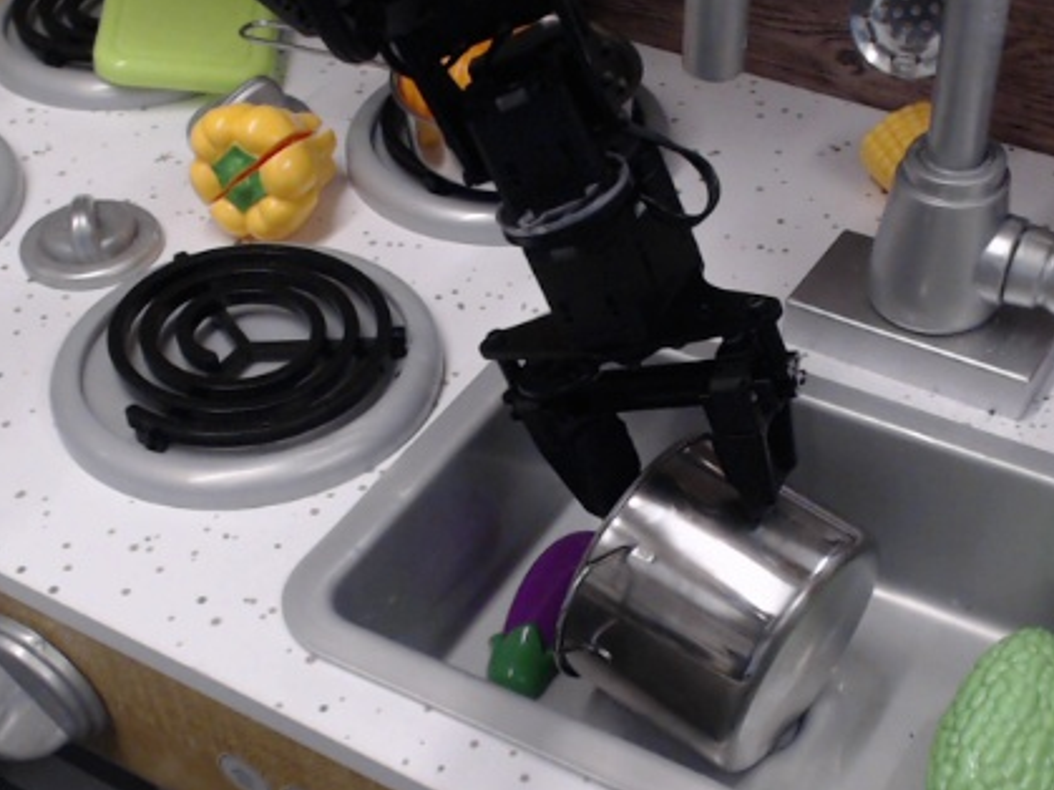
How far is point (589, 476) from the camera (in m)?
0.48
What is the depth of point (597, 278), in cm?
42.6
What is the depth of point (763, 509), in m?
0.46
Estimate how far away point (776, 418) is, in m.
0.46
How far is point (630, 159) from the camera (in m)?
0.43
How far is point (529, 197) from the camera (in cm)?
41.5
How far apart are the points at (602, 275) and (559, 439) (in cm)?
6.7
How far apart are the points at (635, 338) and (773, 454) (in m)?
0.06
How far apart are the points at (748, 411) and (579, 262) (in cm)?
6.3
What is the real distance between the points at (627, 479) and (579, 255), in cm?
10.2
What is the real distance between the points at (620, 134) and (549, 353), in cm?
7.2
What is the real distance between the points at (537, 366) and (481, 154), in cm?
8.2
